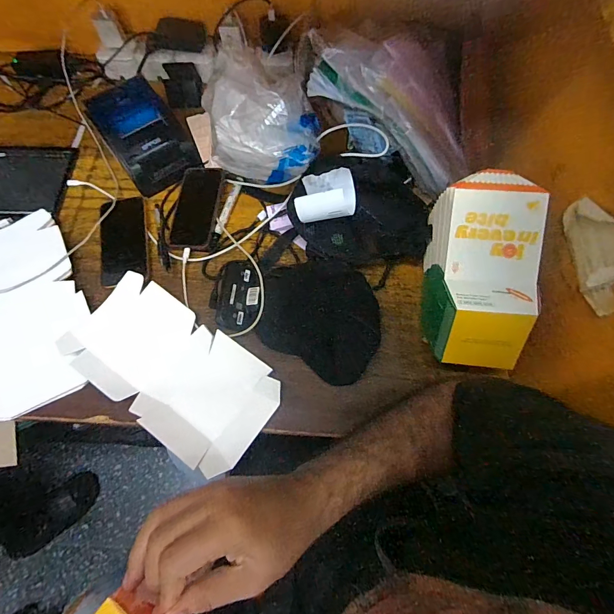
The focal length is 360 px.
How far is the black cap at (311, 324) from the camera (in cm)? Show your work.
Opposite edges: (256, 327), (381, 327)
Real span parallel to the image plane ≈ 19.8 cm
Apparent span = 381 - 256 = 125 px
Depth = focal length · real span / apparent span = 360 · 19.8 / 125 = 57.0 cm
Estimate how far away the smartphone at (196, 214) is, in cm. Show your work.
Opposite edges: (207, 168), (189, 248)
Real span parallel to the image plane ≈ 14.7 cm
Apparent span = √((207 - 189)² + (248 - 168)²) = 82 px
Depth = focal length · real span / apparent span = 360 · 14.7 / 82 = 64.5 cm
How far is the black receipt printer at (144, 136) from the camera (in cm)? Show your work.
Opposite edges: (113, 86), (178, 181)
Real span parallel to the image plane ≈ 21.4 cm
Apparent span = √((178 - 113)² + (181 - 86)²) = 115 px
Depth = focal length · real span / apparent span = 360 · 21.4 / 115 = 67.0 cm
